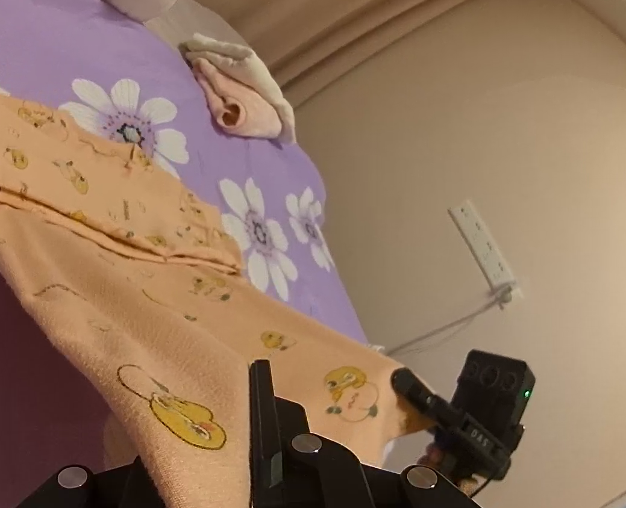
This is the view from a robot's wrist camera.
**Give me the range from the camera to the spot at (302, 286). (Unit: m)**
0.73 metres

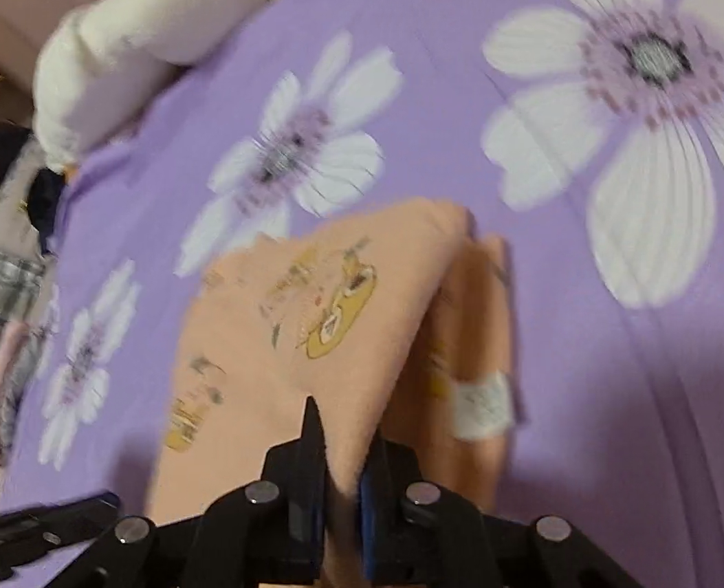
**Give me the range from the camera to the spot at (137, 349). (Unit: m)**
0.34 metres

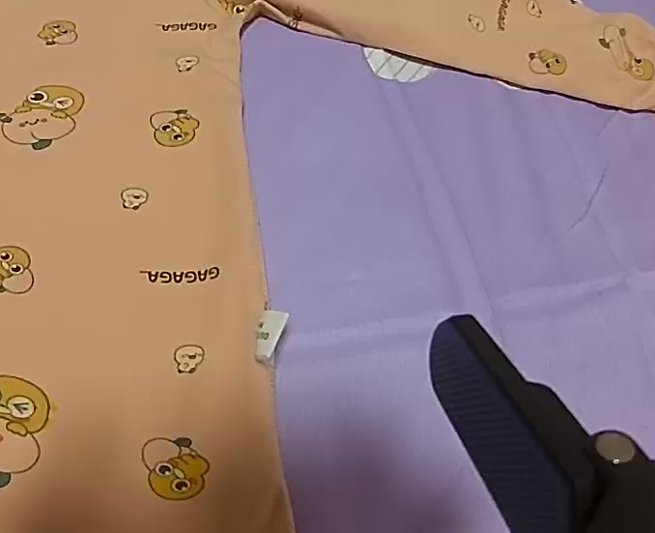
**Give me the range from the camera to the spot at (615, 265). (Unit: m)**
0.30 metres

